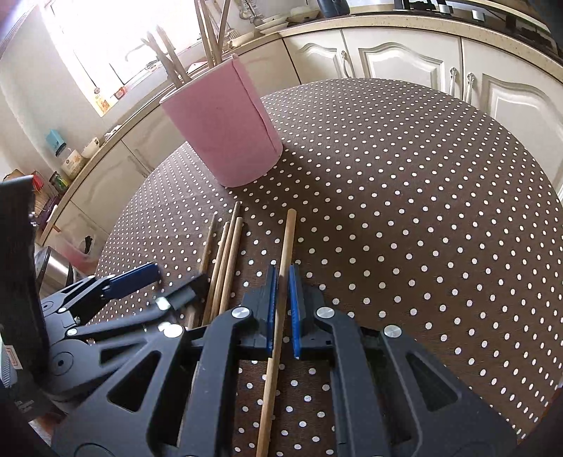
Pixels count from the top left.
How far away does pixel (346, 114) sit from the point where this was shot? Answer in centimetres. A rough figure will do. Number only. 22
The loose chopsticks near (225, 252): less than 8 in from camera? Yes.
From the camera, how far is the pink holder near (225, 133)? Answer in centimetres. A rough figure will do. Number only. 17
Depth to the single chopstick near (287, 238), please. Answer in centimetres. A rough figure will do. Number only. 14
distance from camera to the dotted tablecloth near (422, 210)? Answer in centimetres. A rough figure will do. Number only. 12
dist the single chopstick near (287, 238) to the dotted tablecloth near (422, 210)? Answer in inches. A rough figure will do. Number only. 4
